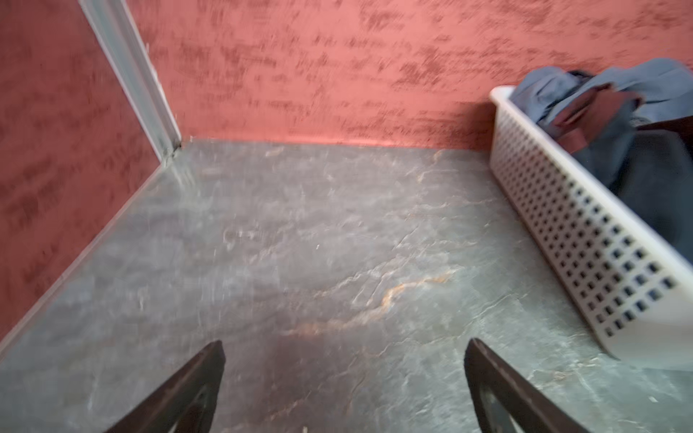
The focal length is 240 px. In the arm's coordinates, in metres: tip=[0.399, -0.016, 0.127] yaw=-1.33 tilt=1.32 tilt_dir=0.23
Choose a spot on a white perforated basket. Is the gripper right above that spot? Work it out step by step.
White perforated basket: at (626, 277)
Where the gripper would land: (338, 419)
Gap right in the image ≈ 0.206 m
Gap up in the image ≈ 0.065 m
Image right, in the arm's axes = (cos(yaw), sin(yaw)) = (cos(-1.33), sin(-1.33)) = (0.238, -0.971)
Image up, in the arm's axes = (-sin(yaw), cos(yaw)) = (0.971, 0.238)
Move = gap right · image right + gap up · image up = 0.206 · (0.238, -0.971) + 0.065 · (0.971, 0.238) = (0.112, -0.185) m
Target = tip + move = (0.399, -0.016) + (0.112, -0.185) = (0.511, -0.201) m
Distance to move = √(0.112² + (-0.185)²) = 0.216 m
Lined up (within 0.02 m)? 0.216 ≥ 0.02, so no
